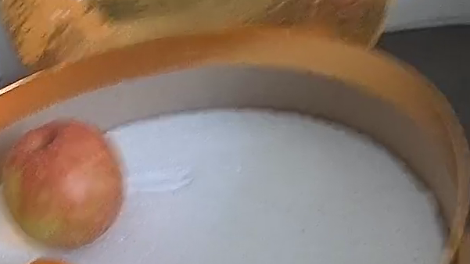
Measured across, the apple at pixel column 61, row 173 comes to 7.2 centimetres.
